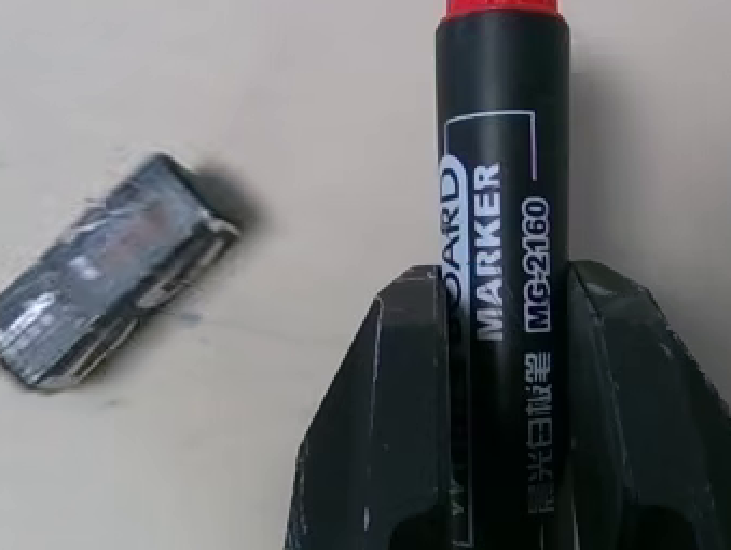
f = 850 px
Question: is the camera less than 60 millimetres away from pixel (561, 497)
Answer: No.

Question: is the camera less than 300 millimetres away from pixel (292, 35)
Answer: Yes.

Question: is the camera less than 200 millimetres away from pixel (520, 154)
Answer: Yes.

Question: is the camera less than 68 millimetres away from pixel (367, 214)
Answer: No.

Question: is the camera less than 200 millimetres away from pixel (669, 385)
Answer: Yes.

